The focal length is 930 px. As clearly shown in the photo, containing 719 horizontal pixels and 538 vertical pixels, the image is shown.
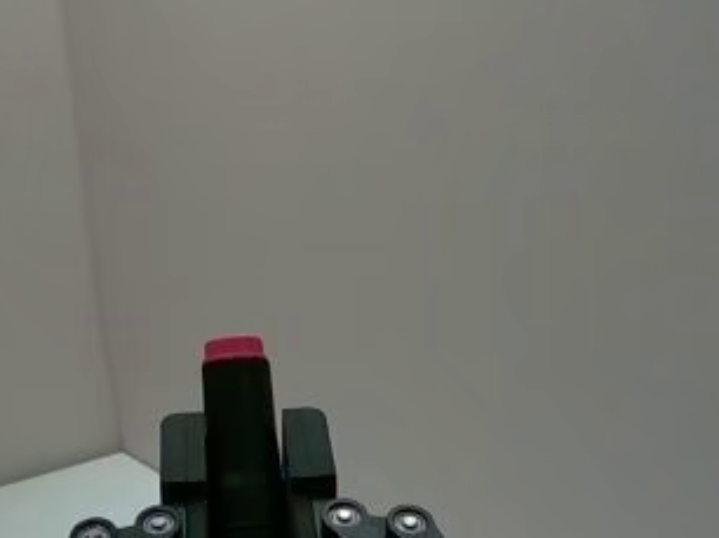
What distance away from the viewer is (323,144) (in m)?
0.560

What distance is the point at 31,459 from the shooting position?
0.862 m

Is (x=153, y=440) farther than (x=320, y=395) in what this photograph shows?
Yes

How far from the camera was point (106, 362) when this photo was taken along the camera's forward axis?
2.967 ft

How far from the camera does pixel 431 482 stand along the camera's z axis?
1.855 feet

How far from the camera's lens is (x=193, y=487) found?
0.147 m

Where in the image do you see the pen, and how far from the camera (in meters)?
(238, 445), 0.152 meters

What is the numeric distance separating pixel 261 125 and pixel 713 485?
0.335 meters

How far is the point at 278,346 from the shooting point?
25.82 inches

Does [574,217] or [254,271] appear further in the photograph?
[254,271]

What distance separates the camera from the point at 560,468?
48.0 cm

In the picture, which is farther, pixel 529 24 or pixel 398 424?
pixel 398 424

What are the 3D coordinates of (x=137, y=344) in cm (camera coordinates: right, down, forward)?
(-20.7, 7.0, 85.7)

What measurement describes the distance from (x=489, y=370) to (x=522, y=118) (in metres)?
0.137

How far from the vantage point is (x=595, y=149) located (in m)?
0.411

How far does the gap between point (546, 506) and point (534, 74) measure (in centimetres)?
21.7

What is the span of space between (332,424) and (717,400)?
0.925 feet

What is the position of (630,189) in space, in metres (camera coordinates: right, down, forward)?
(0.111, -0.034, 0.402)
